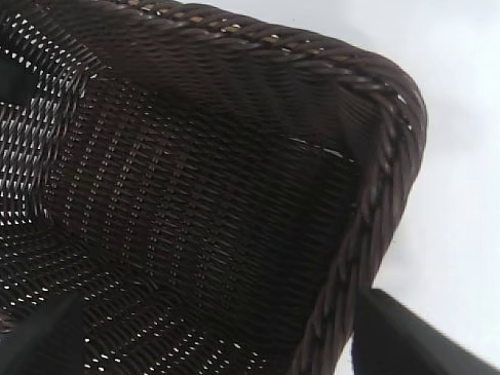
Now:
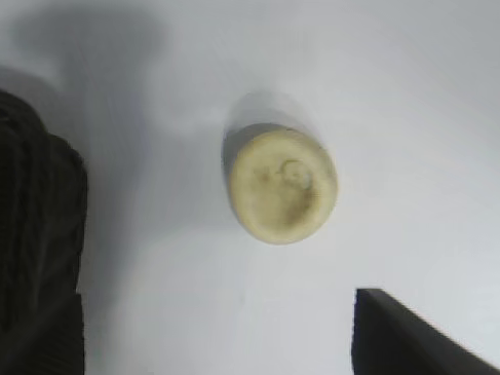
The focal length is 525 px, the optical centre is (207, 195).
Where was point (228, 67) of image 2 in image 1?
out of view
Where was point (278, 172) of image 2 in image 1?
out of view
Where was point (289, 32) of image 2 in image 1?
out of view
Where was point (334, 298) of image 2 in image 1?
out of view
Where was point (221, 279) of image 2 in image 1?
out of view
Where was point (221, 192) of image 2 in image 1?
out of view
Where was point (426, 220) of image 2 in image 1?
out of view
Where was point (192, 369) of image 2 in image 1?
out of view
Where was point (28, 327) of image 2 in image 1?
on the gripper
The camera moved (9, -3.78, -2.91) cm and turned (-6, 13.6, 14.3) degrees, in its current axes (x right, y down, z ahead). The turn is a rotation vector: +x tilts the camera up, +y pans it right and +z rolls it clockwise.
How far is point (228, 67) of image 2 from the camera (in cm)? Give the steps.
Match in image 1: out of view, so can't triangulate
Depth ≈ 31.7 cm
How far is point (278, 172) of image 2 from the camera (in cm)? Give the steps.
Match in image 1: out of view, so can't triangulate
Depth ≈ 27.5 cm
